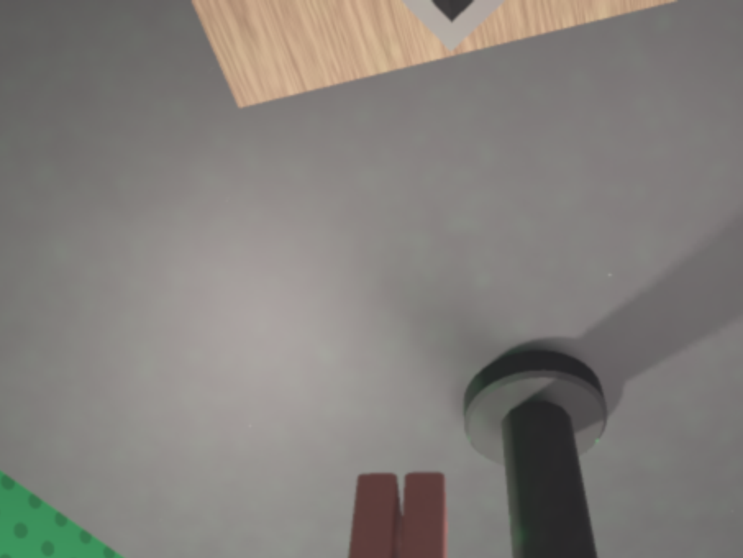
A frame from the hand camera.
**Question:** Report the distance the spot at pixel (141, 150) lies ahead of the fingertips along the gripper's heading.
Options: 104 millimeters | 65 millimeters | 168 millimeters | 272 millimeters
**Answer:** 272 millimeters

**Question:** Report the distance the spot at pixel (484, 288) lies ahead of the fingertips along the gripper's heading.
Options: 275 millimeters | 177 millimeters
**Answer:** 275 millimeters

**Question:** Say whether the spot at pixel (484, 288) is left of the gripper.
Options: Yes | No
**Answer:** No

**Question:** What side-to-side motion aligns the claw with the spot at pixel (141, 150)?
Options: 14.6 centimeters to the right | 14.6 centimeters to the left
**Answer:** 14.6 centimeters to the left

